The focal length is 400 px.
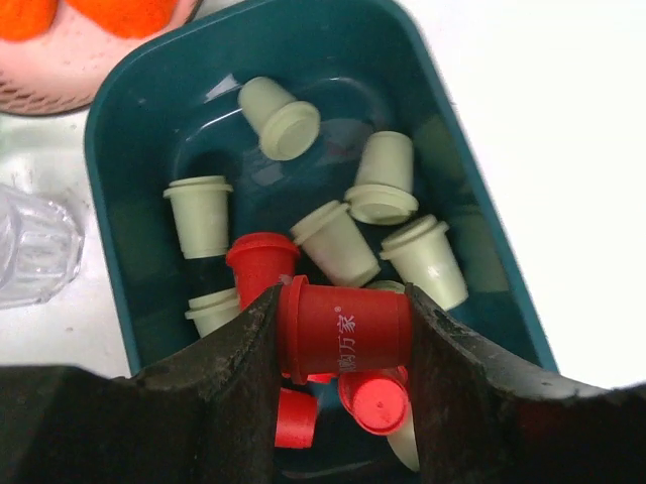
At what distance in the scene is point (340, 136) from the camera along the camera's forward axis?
0.232 m

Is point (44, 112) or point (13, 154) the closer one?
point (44, 112)

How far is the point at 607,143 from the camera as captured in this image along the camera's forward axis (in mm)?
215

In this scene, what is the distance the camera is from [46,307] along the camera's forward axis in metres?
0.250

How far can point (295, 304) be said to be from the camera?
127 millimetres

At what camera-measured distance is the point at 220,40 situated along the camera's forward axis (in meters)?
0.195

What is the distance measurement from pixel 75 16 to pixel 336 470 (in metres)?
0.329

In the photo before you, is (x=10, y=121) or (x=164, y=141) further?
(x=10, y=121)

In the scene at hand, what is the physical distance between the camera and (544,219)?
215 millimetres

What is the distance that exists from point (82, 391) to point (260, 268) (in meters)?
0.151

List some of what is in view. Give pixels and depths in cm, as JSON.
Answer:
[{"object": "storage basket", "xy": [102, 151], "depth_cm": 18.9}, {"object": "red capsule", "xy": [348, 325], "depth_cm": 12.5}]

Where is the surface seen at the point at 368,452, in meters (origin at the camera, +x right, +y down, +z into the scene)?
(0.024, 0.109, 0.206)

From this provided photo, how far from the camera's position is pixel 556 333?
0.207 m

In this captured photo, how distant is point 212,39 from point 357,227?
0.397ft

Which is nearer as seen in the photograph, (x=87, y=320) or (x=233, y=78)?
(x=233, y=78)

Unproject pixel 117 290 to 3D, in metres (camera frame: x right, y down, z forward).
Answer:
(-0.091, 0.021, 0.173)

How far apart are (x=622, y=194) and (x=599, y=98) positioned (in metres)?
0.056

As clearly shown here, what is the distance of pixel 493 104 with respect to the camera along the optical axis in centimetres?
22.7
